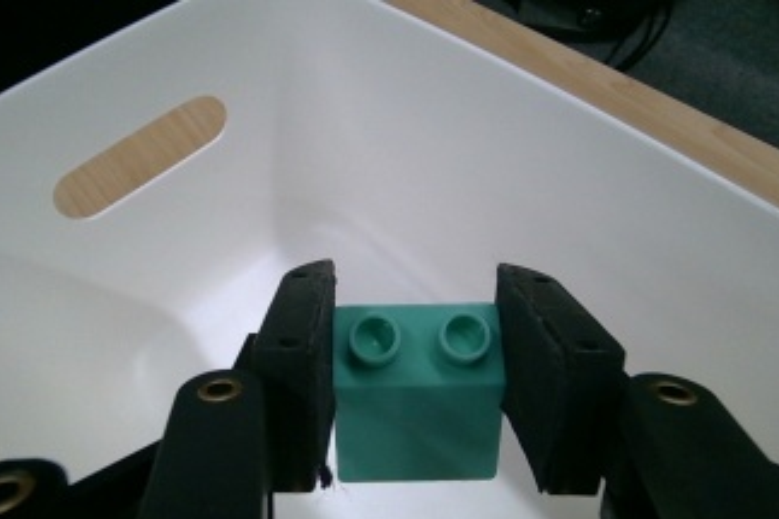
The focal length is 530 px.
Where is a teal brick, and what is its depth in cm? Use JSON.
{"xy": [416, 404], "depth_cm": 9.7}
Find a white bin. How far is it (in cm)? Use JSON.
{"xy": [44, 351], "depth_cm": 21.6}
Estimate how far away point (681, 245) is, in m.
0.151
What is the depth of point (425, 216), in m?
0.254
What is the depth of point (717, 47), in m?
1.340
